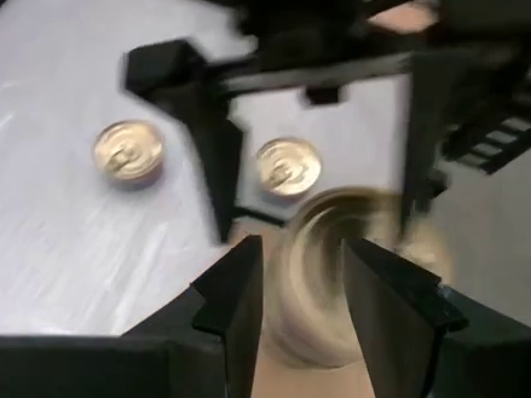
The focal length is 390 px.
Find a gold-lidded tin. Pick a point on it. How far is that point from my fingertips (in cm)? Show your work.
Where the fingertips would meet: pixel (299, 257), depth ≈ 11.0 cm
Gold-lidded tin: pixel (130, 143), depth ≈ 50.1 cm
Ahead = object depth - fingertip depth = 50.1 - 11.0 = 39.1 cm
Right of the fingertips ≈ -18.0 cm
Down from the fingertips ≈ -7.7 cm
Distance = √(ahead² + right² + down²) = √(39.1² + (-18.0)² + (-7.7)²) = 43.7 cm
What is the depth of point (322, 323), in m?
0.170
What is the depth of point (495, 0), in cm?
13.7
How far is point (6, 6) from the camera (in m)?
0.626
